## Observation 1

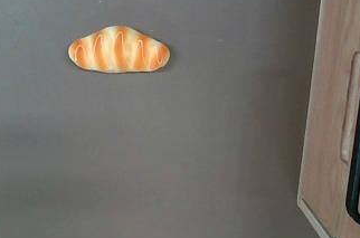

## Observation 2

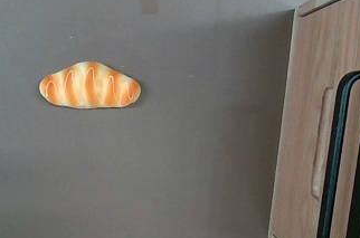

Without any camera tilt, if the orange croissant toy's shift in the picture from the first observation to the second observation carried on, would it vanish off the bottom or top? bottom
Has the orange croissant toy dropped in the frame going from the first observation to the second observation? yes
